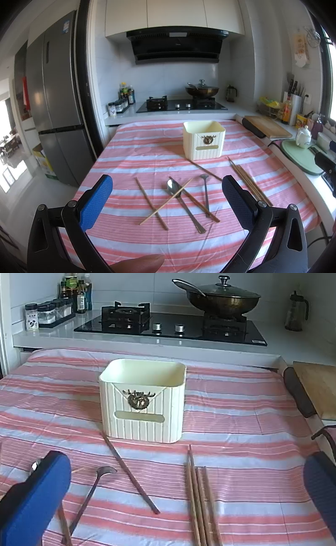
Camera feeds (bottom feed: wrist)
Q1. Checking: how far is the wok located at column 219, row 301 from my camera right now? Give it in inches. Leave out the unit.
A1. 39.7

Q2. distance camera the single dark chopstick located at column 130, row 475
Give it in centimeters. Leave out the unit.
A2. 47.5

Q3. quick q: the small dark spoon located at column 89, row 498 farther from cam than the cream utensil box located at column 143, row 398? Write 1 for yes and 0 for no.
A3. 0

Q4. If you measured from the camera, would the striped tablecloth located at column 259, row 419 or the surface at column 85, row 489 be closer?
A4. surface at column 85, row 489

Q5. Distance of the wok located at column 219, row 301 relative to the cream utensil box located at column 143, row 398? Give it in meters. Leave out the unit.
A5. 0.674

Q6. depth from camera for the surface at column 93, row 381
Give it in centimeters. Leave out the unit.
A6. 79.4

